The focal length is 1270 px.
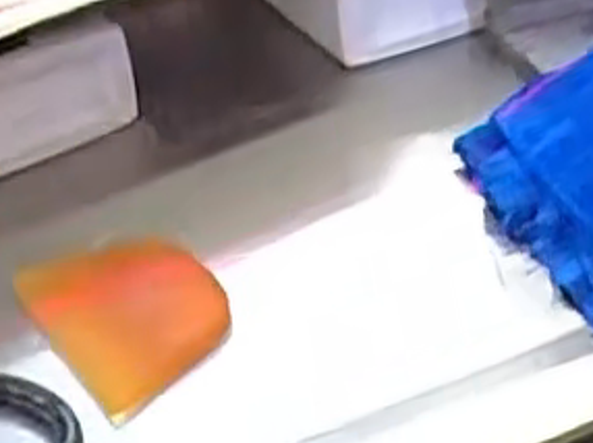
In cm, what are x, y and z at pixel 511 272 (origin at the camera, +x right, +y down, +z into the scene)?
(7.7, 1.8, 45.3)

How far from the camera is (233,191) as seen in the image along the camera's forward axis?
1.660 ft

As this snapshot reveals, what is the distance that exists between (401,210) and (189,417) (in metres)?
0.14

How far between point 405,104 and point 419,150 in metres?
0.05

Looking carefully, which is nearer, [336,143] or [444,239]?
[444,239]

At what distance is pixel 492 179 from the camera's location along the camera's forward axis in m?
0.48

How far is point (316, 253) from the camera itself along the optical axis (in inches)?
19.01

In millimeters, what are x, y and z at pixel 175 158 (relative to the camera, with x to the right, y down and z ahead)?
(-50, -26, 529)

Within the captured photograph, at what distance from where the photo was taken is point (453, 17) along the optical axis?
589 mm

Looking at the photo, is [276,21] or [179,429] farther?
[276,21]

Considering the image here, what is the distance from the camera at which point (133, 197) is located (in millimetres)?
510

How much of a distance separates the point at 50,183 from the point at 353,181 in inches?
4.97

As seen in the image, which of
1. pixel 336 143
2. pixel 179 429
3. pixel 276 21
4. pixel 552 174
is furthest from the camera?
pixel 276 21

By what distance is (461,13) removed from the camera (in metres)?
0.59

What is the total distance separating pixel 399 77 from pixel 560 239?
0.16 meters

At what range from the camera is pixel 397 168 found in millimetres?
513

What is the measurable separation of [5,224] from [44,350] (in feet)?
0.30

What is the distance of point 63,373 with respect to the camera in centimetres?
42.3

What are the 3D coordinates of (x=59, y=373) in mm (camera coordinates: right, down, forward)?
(-79, 50, 424)

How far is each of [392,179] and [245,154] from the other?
6.4 cm

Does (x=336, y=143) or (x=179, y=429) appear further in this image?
(x=336, y=143)

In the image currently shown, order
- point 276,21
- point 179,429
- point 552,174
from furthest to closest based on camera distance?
1. point 276,21
2. point 552,174
3. point 179,429

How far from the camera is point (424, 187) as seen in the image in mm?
507
